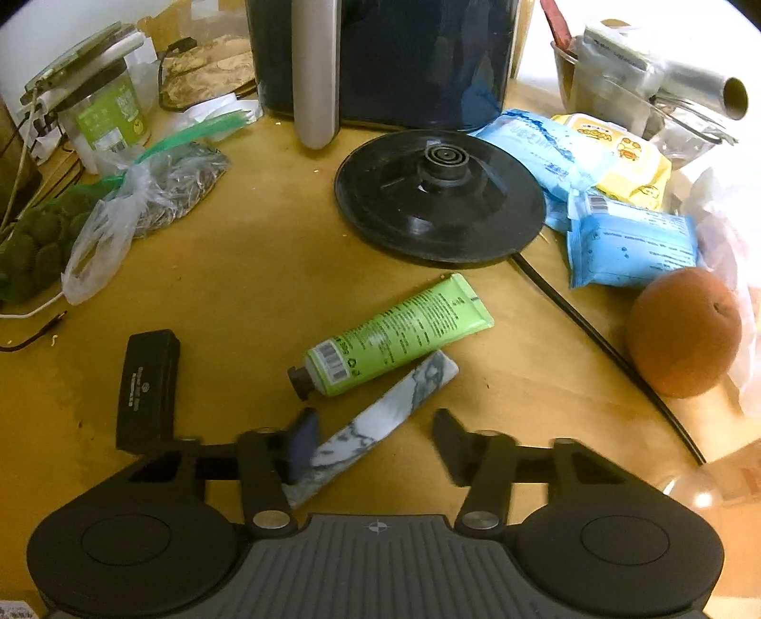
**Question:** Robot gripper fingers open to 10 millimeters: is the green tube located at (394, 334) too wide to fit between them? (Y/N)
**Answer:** Y

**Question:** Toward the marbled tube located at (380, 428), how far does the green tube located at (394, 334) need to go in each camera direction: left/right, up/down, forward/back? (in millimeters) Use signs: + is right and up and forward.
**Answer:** -7, -45, -10

